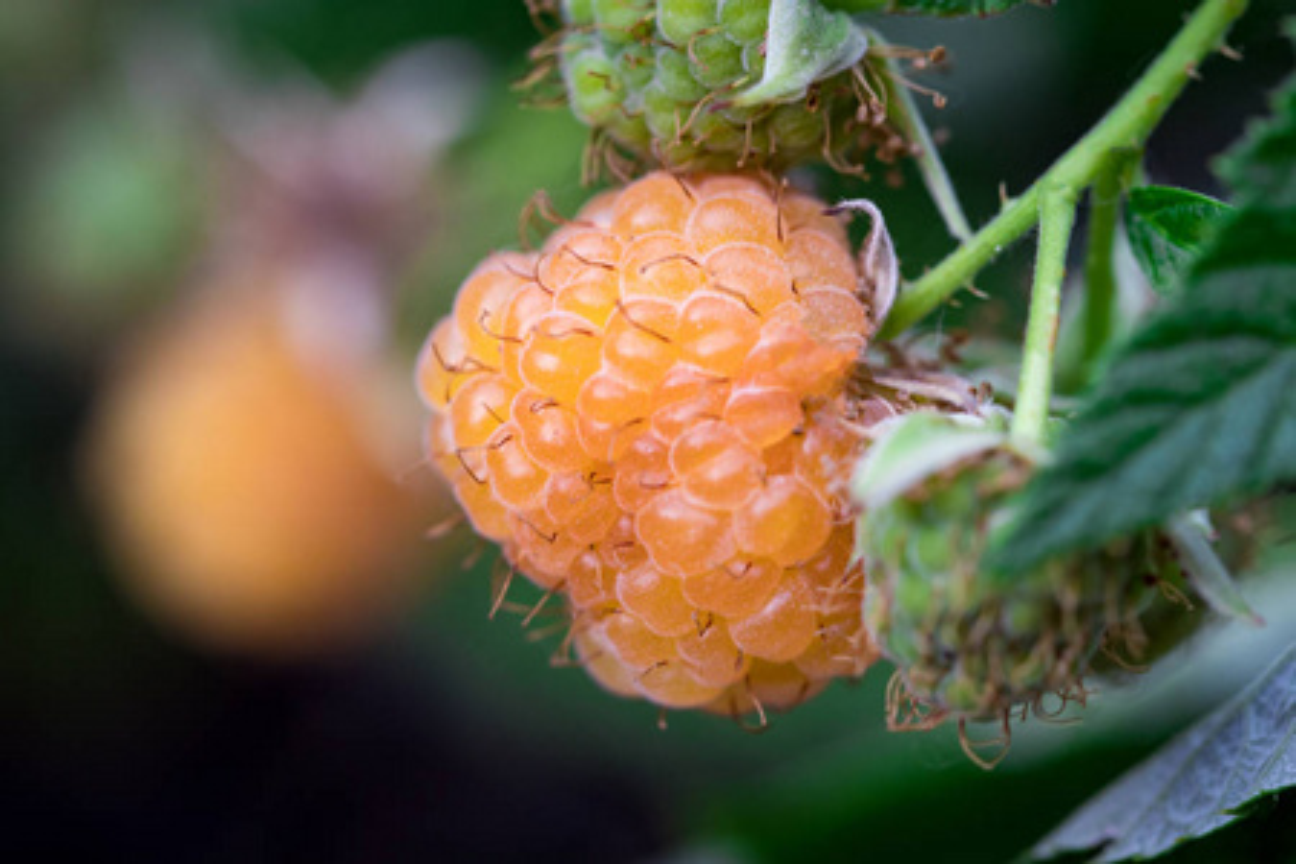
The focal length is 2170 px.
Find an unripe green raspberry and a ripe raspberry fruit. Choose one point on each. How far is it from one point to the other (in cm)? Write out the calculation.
Unripe green raspberry: pixel (989, 609), depth: about 7.7 cm
Ripe raspberry fruit: pixel (672, 433), depth: about 8.6 cm
Offset in the image plane: about 1.3 cm
Depth offset = 8.6 - 7.7 = 0.9 cm
Distance = sqrt(offset in the image plane^2 + depth offset^2) = sqrt(1.3^2 + 0.9^2) = 1.6 cm
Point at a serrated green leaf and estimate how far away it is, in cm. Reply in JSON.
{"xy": [1170, 231], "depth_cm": 8.8}
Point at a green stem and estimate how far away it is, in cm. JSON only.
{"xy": [1044, 312], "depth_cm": 8.1}
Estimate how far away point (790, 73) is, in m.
0.087
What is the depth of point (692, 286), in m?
0.087
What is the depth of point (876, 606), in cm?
8.0
